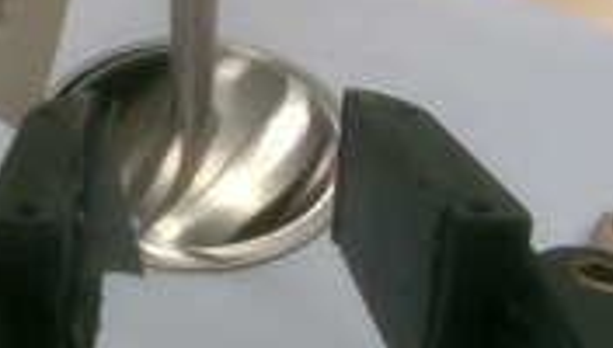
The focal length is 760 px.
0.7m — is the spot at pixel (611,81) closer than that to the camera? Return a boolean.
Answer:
true
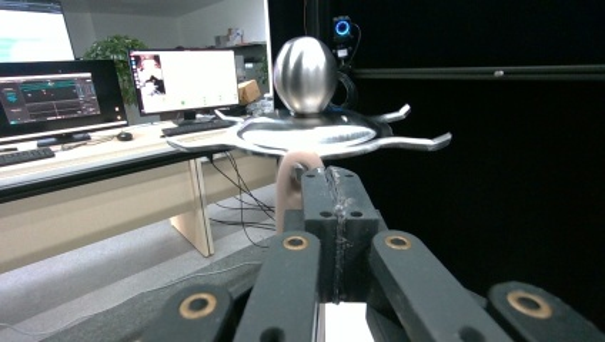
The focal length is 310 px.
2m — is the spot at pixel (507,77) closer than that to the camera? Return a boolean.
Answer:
true
